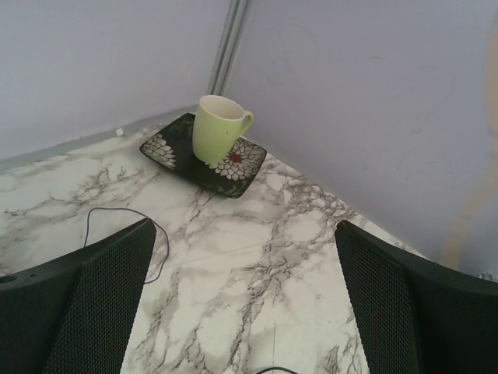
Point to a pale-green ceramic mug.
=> <218, 128>
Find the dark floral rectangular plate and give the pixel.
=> <167, 147>
